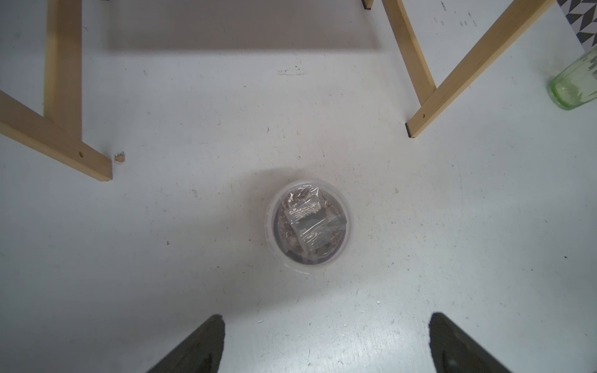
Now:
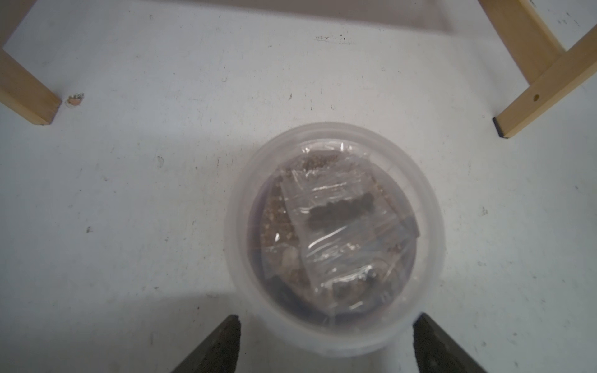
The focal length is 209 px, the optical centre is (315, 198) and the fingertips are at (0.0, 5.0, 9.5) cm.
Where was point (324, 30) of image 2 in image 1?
[283, 63]
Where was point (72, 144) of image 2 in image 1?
[133, 190]
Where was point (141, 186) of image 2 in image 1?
[188, 211]
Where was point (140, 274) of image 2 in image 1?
[206, 261]
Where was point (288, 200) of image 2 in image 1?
[288, 216]
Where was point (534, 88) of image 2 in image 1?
[422, 109]
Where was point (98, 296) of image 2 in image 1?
[188, 276]
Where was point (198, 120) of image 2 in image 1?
[210, 159]
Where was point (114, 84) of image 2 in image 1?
[142, 140]
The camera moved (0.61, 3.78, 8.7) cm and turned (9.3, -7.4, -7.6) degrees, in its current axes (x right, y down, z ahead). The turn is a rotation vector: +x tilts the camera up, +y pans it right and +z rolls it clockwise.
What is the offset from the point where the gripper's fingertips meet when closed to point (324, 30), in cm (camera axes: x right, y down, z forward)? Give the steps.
Match in image 1: (283, 63)
Lens distortion: small
Corrected for the turn = (283, 63) rotated by (-9.3, 7.4, 7.6) degrees = (326, 106)
Shift in y = 106 - 30 = 76 px
Pixels from centre = 106 - 198 = -92 px
Depth = (focal length * move down - pixels from centre * move ahead) / shift = (209 * 3.78 - (-92) * 8.7) / 76 = (790.02 - (-800.4)) / 76 = 1590.42 / 76 = 20.9 cm
Right of the camera ~ 0.9 cm
Down from the camera ~ -15.8 cm
Offset = (right, down, depth) - fingertips = (0.9, -15.8, 20.9) - (0.0, 5.0, 9.5) = (0.9, -20.8, 11.4) cm
Between the fingers? no
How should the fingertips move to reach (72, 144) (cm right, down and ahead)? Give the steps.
Match in image 1: (133, 190)
Lens distortion: small
Corrected for the turn = (133, 190) rotated by (-9.3, 7.4, 7.6) degrees = (176, 203)
Shift in x = 176 - 72 = 104 px
Pixels from centre = 176 - 315 = -139 px
Depth = (focal length * move right - pixels from centre * move ahead) / shift = (209 * 0.61 - (-139) * 8.7) / 104 = (127.49 - (-1209.3)) / 104 = 1336.79 / 104 = 12.9 cm
Right of the camera = (x - centre x) * depth / focal length = (72 - 315) * 12.9 / 209 = -15.0 cm
Down from the camera = (y - centre y) * depth / focal length = (144 - 198) * 12.9 / 209 = -3.3 cm
Offset = (right, down, depth) - fingertips = (-15.0, -3.3, 12.9) - (0.0, 5.0, 9.5) = (-15.0, -8.3, 3.4) cm
Between the fingers? no
